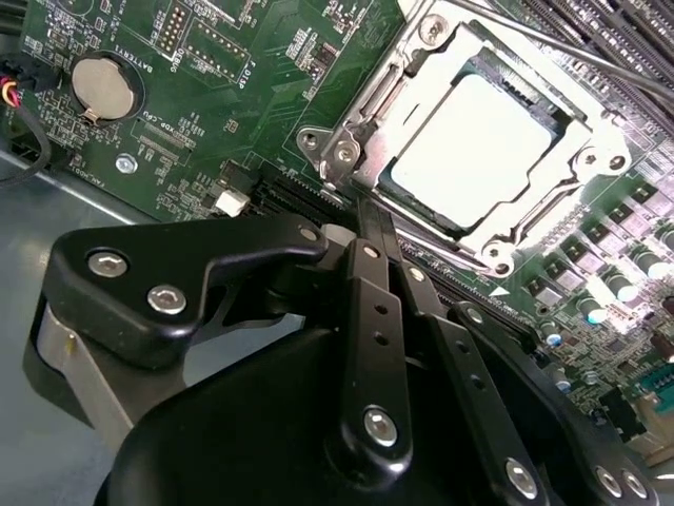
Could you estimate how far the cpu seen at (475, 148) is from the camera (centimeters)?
About 13.8cm.

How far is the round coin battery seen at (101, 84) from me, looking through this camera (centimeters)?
About 13.5cm.

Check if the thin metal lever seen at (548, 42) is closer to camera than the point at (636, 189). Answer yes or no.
Yes.

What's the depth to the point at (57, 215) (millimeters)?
Its depth is about 160mm.

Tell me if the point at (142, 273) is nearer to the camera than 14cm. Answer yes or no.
Yes.

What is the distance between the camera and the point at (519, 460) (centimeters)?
Estimated at 6.7cm.

